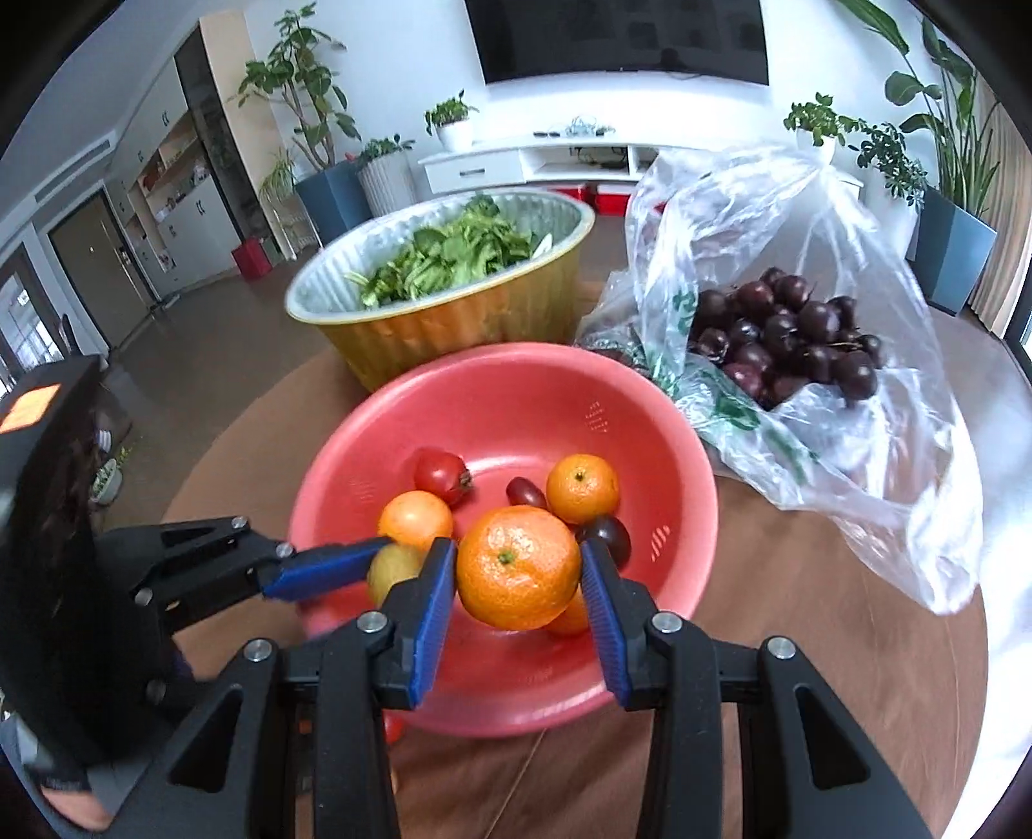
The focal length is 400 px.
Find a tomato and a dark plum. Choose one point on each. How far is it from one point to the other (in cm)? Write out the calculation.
Tomato: at (442, 473), depth ≈ 21.5 cm
Dark plum: at (818, 321), depth ≈ 18.7 cm
Gap in the image plane ≈ 24.9 cm
Depth gap = 21.5 - 18.7 = 2.8 cm
Straight-line distance = √(gap in the image plane² + depth gap²) = √(24.9² + 2.8²) = 25.1 cm
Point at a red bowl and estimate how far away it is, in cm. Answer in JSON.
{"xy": [514, 409], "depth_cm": 23.1}
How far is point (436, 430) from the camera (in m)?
0.232
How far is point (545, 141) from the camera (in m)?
1.372
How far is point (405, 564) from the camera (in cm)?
13.7
